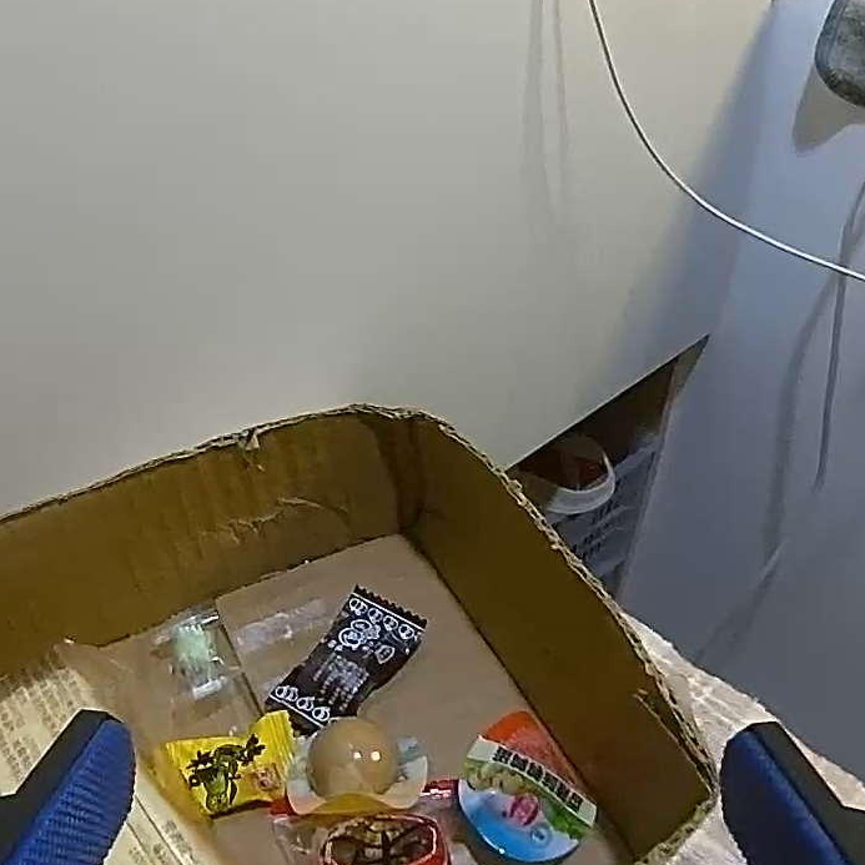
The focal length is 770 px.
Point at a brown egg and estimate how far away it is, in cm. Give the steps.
Location: (351, 758)
Endpoints: (307, 759), (396, 752)
Size in pixels = √((396 − 307)² + (759 − 752)²) = 89 px
Actual size ≈ 2.5 cm
Distance = focal length × actual size / size in pixels = 770 × 2.5 / 89 = 21.6 cm
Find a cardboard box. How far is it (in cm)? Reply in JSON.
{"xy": [219, 521], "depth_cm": 25.6}
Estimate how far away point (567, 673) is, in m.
0.216
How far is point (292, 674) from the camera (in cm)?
23.8
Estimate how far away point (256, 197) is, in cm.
27.5
